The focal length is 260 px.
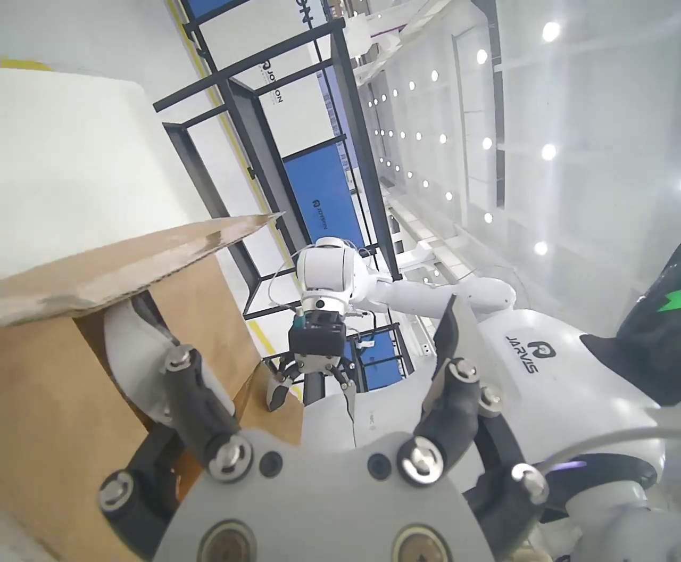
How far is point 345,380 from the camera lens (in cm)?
36.4

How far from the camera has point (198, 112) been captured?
2.12m

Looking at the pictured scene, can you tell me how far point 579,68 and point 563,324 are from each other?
176.65 inches

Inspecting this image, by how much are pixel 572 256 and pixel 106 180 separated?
5.40 meters

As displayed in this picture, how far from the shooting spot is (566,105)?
119.40 inches

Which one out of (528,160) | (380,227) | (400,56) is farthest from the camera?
(400,56)

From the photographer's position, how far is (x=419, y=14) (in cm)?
381.6

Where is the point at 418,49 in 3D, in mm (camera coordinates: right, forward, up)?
(1816, 4667, 4574)

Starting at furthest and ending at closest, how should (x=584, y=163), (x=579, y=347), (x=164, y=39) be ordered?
1. (x=584, y=163)
2. (x=164, y=39)
3. (x=579, y=347)

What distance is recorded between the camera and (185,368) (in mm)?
75

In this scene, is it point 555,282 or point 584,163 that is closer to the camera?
point 584,163

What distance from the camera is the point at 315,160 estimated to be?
2.86 m

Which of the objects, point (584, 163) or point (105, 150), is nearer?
point (105, 150)

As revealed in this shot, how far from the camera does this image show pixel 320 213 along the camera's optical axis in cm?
317.8

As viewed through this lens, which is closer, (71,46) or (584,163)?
(71,46)

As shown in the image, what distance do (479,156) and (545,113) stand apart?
50.62 inches

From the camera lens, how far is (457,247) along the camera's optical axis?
563.6 centimetres

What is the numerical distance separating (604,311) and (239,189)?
534.9cm

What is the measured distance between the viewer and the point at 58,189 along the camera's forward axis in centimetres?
31.2

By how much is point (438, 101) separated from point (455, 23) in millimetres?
1218

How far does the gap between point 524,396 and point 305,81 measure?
3.06m

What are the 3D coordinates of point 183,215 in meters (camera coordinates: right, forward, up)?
(-0.324, 0.572, 0.159)

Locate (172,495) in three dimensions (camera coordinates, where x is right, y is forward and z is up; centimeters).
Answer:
(-4.6, 7.1, -6.3)
